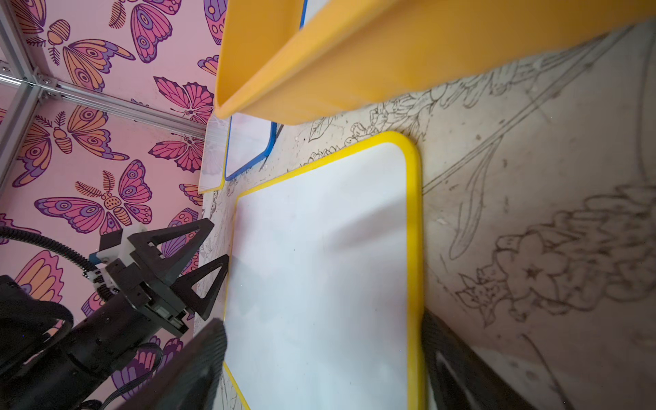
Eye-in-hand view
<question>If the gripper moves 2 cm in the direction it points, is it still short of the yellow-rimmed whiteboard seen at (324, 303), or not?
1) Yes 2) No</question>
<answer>1) Yes</answer>
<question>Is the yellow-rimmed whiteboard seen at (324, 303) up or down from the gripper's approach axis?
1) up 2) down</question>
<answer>2) down</answer>
